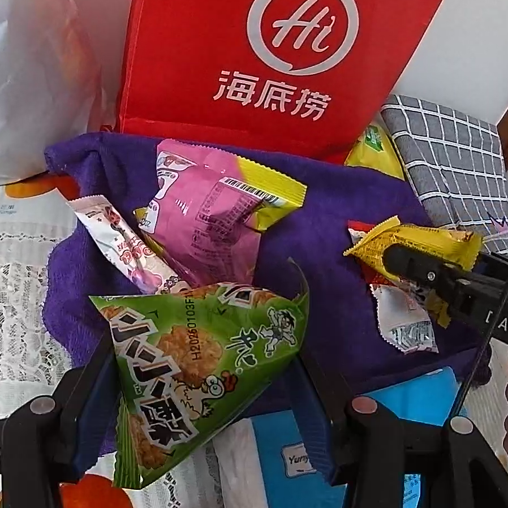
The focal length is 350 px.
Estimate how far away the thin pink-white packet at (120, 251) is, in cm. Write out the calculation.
Real size ≈ 2.3 cm
Edges: (110, 262), (138, 235)
Size in pixels = √((138 − 110)² + (262 − 235)²) = 39 px
Distance = focal length × real size ÷ size in pixels = 350 × 2.3 ÷ 39 = 20.6 cm
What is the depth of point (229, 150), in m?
0.276
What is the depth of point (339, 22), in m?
0.194
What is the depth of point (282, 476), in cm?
12.1
